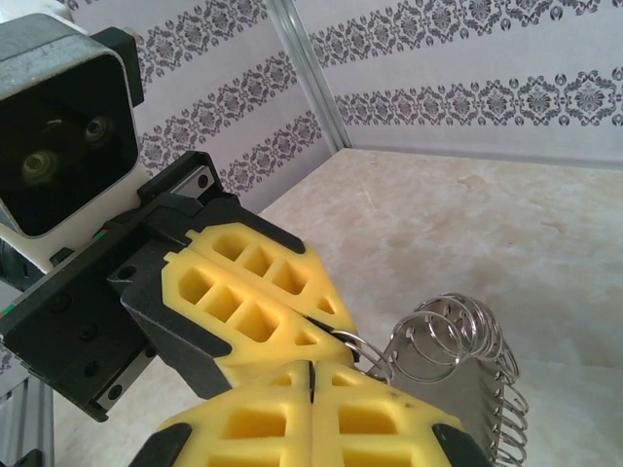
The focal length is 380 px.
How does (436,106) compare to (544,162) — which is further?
(436,106)

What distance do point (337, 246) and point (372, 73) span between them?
352mm

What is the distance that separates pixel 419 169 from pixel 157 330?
59.6cm

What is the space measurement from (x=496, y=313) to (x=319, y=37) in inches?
24.61

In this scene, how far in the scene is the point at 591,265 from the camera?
0.364 metres

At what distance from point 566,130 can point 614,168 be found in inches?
2.95

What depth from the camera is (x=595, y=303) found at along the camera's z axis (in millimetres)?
333

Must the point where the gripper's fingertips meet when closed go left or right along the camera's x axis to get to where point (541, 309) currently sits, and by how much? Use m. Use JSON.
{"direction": "right", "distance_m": 0.212}

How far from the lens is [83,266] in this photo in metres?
0.119

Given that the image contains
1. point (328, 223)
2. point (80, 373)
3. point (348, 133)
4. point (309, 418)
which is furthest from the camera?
point (348, 133)

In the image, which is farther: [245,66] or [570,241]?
[245,66]

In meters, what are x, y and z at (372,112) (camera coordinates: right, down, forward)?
(0.123, -0.254, 0.774)

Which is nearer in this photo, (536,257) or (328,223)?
(536,257)

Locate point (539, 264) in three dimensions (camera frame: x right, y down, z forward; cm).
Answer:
(23.5, 2.7, 39.1)

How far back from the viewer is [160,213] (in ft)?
0.445

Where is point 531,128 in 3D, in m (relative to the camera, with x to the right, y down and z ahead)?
(0.311, -0.154, 0.538)

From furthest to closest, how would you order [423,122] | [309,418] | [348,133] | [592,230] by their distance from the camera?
[348,133]
[423,122]
[592,230]
[309,418]

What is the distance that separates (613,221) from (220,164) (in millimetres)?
636

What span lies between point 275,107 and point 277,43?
0.125 meters

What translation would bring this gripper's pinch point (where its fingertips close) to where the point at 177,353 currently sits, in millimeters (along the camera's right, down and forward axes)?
(-42, 1, 25)

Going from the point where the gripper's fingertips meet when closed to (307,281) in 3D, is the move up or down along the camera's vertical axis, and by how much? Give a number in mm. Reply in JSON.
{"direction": "up", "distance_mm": 21}

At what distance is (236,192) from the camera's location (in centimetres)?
80.0

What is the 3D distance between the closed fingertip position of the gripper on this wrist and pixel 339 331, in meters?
0.025

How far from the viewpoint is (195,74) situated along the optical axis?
0.702 metres

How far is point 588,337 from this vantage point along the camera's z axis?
0.313 m

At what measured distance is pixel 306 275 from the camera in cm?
12.6

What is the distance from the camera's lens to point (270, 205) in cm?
78.9
